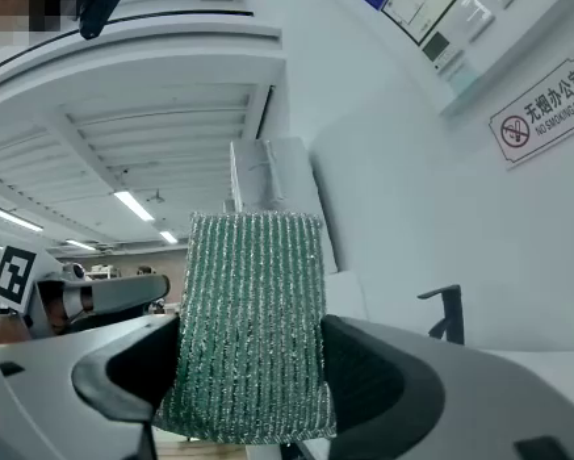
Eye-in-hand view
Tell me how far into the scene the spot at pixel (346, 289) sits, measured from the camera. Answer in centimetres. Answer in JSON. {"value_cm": 74.3}
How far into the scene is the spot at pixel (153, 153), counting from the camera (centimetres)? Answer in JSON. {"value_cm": 190.9}
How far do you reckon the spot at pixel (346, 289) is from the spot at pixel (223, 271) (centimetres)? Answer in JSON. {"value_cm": 73.0}
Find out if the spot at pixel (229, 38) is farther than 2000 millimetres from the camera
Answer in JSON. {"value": false}
